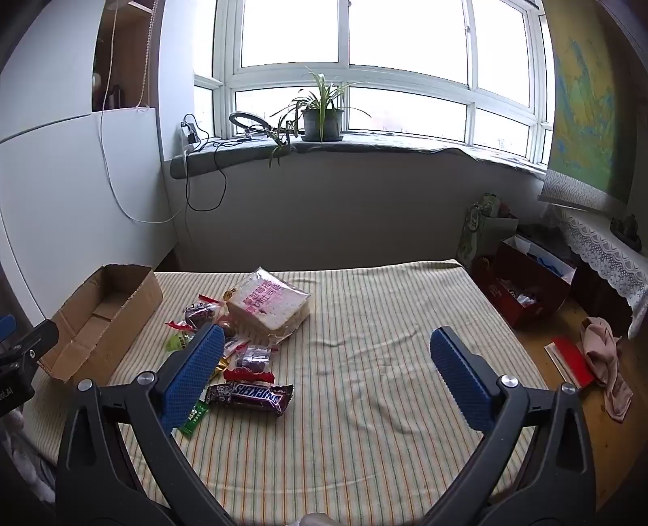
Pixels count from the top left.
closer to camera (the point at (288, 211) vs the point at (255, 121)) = point at (288, 211)
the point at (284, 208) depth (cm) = 79.0
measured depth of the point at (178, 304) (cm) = 36.9
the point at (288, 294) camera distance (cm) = 34.3
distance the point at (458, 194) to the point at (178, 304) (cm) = 90.7
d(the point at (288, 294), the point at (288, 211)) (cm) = 49.9
